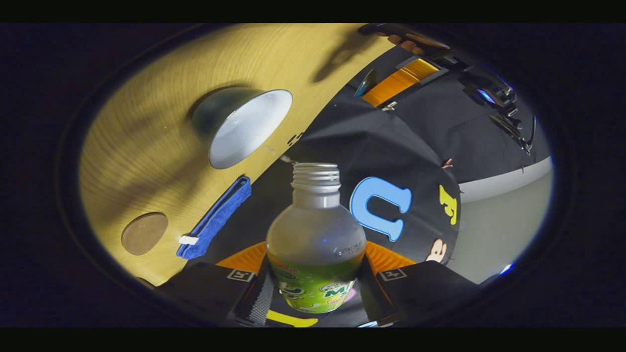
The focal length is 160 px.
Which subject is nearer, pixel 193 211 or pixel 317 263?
pixel 317 263

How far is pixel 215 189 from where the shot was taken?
238mm

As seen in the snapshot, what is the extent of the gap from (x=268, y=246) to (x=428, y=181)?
27.82 inches

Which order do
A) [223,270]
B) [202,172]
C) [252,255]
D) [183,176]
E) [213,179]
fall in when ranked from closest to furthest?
[223,270] < [252,255] < [183,176] < [202,172] < [213,179]

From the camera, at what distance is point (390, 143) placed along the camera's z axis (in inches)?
22.65

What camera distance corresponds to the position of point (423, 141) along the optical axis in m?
0.538

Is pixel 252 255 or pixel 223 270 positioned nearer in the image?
pixel 223 270

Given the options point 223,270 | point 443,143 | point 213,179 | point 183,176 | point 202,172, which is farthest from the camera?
point 443,143

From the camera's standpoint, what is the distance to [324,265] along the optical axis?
0.223 ft

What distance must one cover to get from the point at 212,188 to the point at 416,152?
70.2cm

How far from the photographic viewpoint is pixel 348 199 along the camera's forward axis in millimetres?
617

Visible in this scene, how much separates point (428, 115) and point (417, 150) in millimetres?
199

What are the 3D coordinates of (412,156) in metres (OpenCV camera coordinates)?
(0.413, -0.096, 0.562)

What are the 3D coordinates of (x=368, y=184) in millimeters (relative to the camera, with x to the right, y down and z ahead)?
(219, 38, 595)

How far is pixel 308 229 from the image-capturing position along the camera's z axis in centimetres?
7.5

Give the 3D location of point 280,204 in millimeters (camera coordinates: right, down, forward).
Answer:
(-117, 117, 556)

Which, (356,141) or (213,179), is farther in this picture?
(356,141)

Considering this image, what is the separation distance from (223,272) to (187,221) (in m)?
0.210

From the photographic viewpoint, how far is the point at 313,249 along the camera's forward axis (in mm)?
69

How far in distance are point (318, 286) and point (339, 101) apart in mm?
687

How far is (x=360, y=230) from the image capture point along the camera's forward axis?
0.087 meters

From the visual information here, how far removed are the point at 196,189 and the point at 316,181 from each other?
0.608ft

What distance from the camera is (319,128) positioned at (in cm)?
62.1
